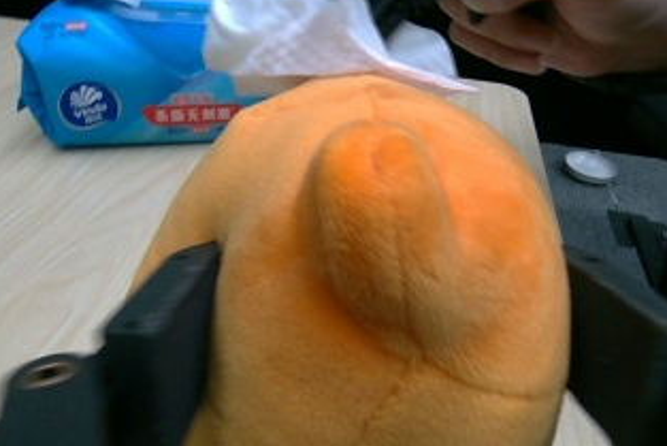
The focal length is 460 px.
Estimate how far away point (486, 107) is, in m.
0.390
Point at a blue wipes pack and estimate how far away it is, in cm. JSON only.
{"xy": [120, 86], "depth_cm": 28.1}
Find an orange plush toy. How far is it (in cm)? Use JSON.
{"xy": [367, 203], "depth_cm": 6.8}
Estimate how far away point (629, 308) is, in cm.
7.0
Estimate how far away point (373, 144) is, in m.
0.073
